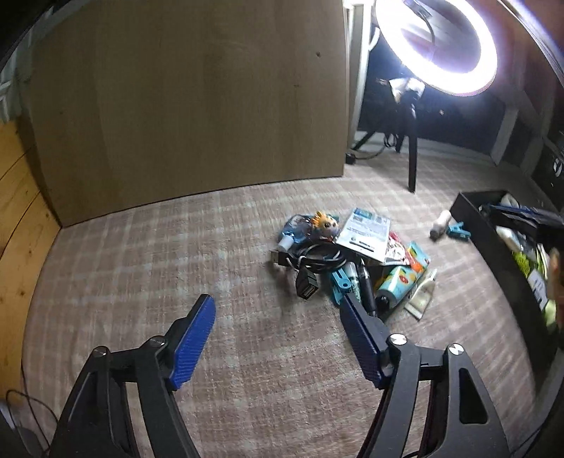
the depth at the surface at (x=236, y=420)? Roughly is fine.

5 inches.

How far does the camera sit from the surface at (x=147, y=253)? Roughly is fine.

9 inches.

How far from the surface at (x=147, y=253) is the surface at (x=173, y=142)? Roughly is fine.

6 inches.

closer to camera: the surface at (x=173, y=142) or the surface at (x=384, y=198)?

The surface at (x=173, y=142).

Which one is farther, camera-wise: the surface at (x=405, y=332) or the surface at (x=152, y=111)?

The surface at (x=152, y=111).

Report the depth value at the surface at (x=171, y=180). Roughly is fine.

11 inches.

